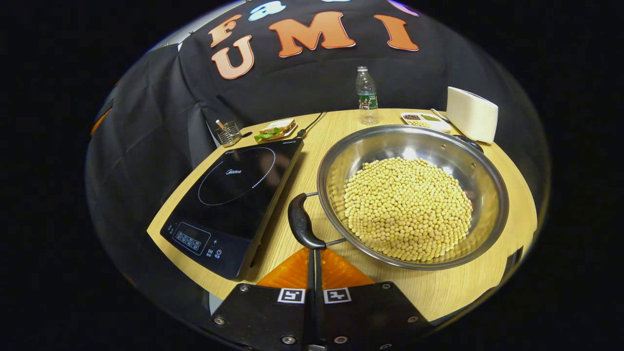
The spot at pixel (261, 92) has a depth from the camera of 66 centimeters.
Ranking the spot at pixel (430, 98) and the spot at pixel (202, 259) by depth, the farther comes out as the spot at pixel (430, 98).
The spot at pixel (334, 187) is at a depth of 23 centimeters.
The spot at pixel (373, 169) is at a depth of 26 centimeters.
